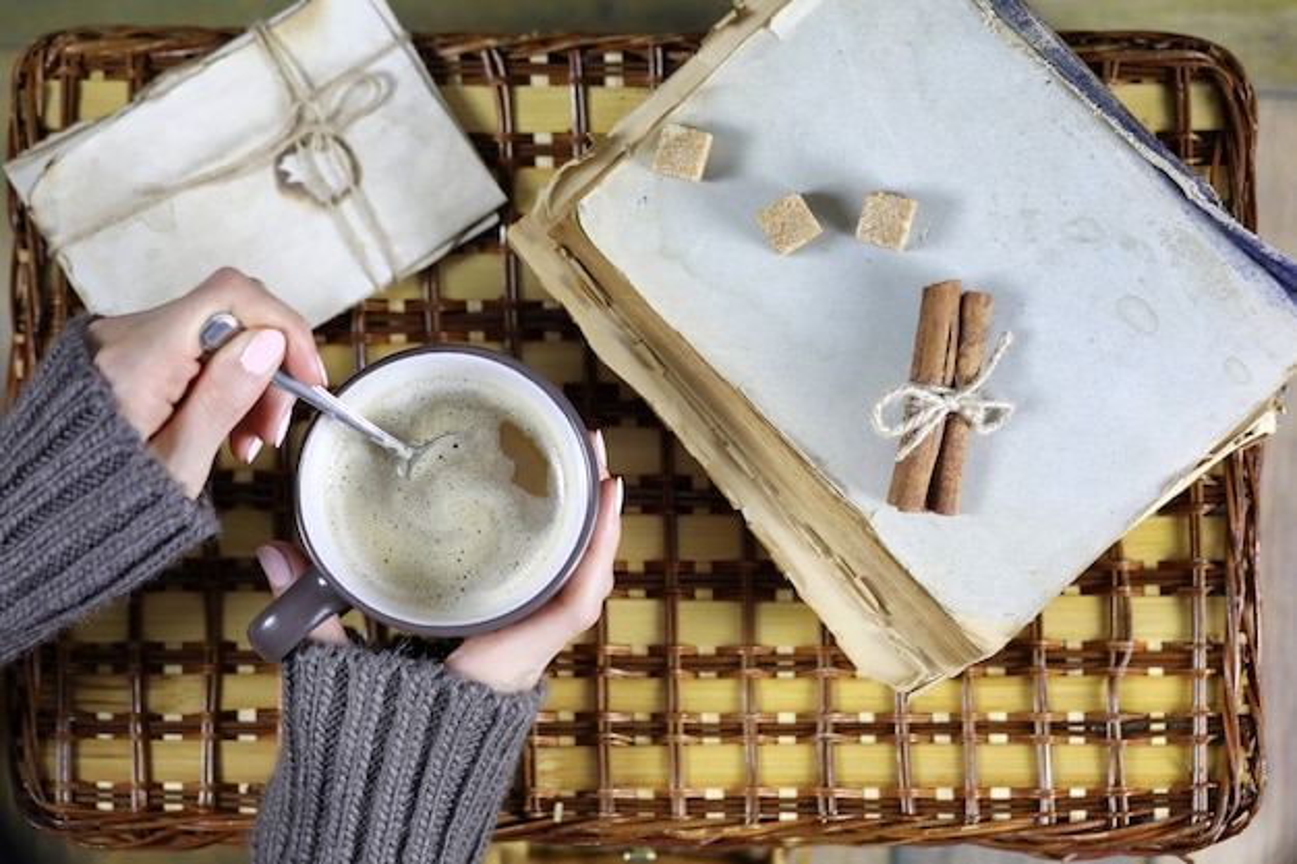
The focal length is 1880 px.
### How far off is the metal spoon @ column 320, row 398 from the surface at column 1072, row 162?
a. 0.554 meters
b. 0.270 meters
b. 0.270 meters

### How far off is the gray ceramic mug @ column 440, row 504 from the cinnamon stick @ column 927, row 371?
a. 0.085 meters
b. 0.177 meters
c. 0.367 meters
b. 0.177 meters

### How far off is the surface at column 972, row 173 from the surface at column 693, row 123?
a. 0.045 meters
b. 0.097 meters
b. 0.097 meters

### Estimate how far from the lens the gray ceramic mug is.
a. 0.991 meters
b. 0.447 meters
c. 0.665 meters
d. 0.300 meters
c. 0.665 meters

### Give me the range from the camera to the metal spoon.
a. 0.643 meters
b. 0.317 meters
a. 0.643 meters

